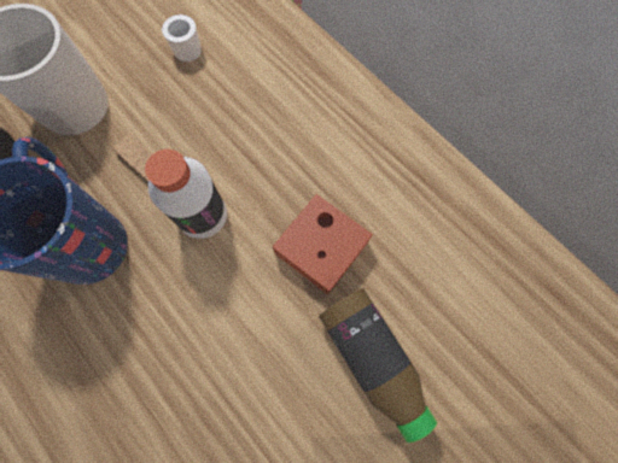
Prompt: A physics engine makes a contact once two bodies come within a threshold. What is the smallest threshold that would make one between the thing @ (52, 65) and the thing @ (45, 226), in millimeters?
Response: 41 millimeters

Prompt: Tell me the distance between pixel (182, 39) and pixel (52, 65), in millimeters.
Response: 130 millimeters

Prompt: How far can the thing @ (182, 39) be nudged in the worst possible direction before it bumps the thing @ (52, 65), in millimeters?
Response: 81 millimeters

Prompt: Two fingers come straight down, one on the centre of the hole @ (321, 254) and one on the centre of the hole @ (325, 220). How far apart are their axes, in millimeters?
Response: 33 millimeters

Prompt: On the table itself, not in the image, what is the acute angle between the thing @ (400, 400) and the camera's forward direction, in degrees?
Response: 32°

